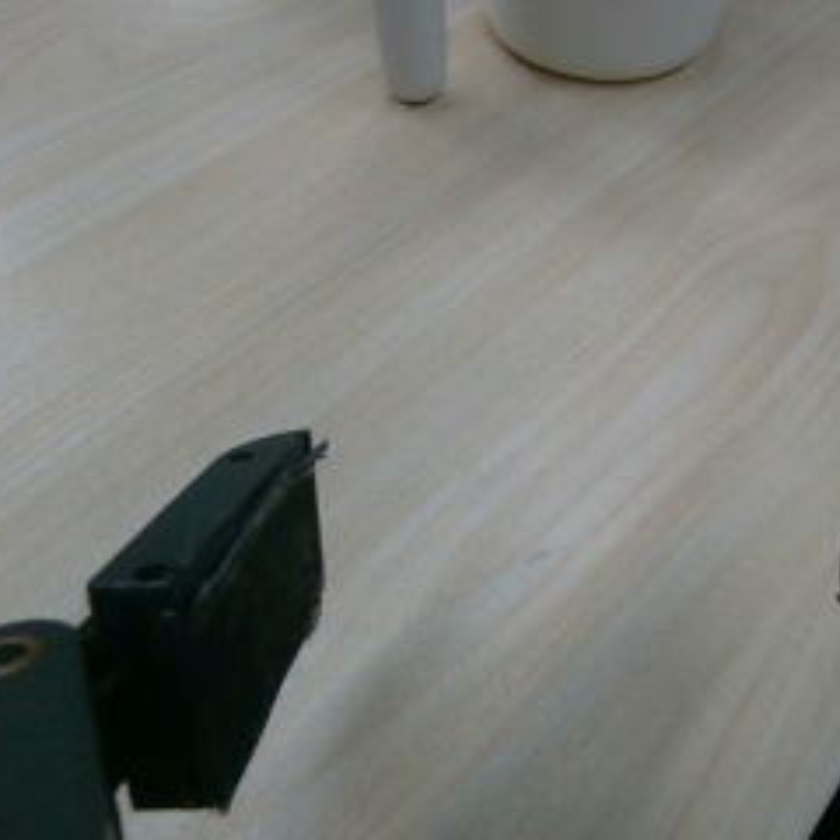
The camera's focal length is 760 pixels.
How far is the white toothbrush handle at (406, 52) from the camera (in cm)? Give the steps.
True span ≈ 1.6 cm
Edges: (383, 52), (446, 52)
Span in pixels = 446 - 383 = 63 px
Depth = focal length × true span / span in pixels = 760 × 1.6 / 63 = 19.3 cm
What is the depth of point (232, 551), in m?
0.072
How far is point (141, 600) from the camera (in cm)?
6.3
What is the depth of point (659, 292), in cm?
17.4
